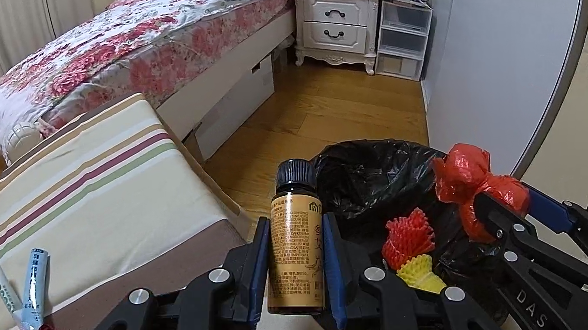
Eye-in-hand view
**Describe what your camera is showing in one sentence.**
My gripper is holding a small brown bottle with a black cap in a bedroom, with a black-lined bin, a striped cloth surface and a bed with a floral cover in view.

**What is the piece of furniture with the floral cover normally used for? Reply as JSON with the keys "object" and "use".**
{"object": "bed", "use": "sleeping or resting"}

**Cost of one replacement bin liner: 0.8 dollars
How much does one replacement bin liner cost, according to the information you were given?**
One replacement bin liner costs 0.8 dollars.

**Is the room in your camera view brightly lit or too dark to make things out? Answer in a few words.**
Bright enough to see clearly

**open gripper how much for the brown bottle at (x=296, y=239) in inches?**
Approx. 0.8 inches

